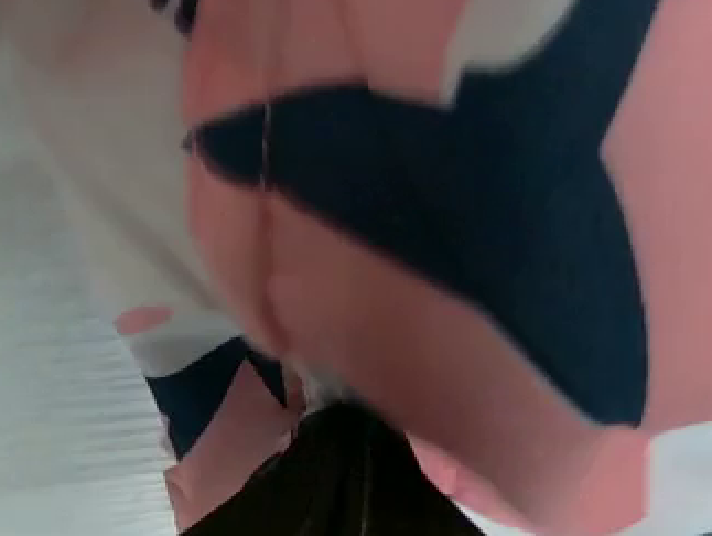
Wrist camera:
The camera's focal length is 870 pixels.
The surface at x=93, y=197 sits 11.0 centimetres from the camera.
From the lens, the surface at x=155, y=252 is about 11.8 centimetres away.
The distance from the surface at x=285, y=435 to the surface at x=93, y=166 is 5.3 centimetres.
The camera depth at the surface at x=285, y=435 is 13.7 centimetres.
